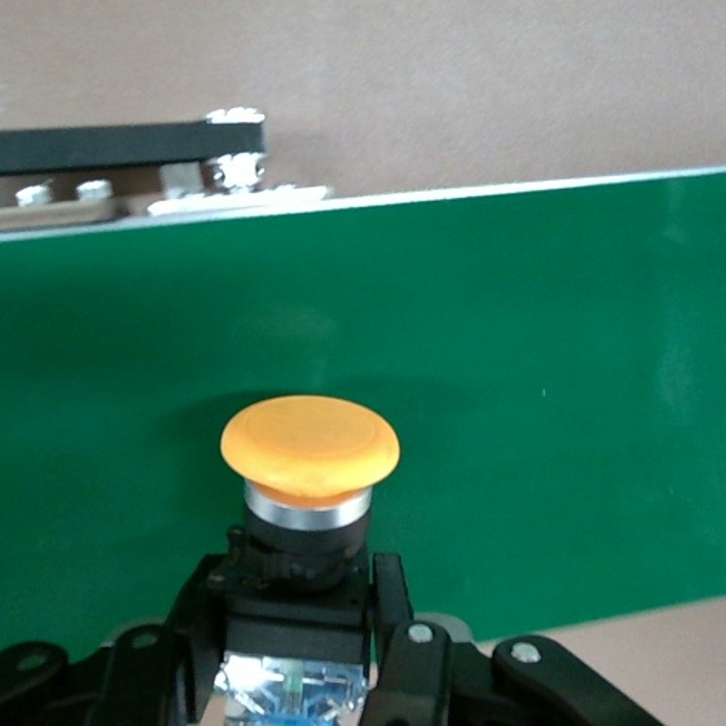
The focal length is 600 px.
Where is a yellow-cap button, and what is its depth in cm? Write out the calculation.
Location: (308, 448)
Edges: (221, 451), (399, 451)
Apparent size = 399 - 221 = 178 px
True size ≈ 4.1 cm
Distance from the camera = focal length * true size / apparent size = 600 * 4.1 / 178 = 13.8 cm
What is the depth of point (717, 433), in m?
0.192
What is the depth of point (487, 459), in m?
0.181
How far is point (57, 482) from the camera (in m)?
0.166
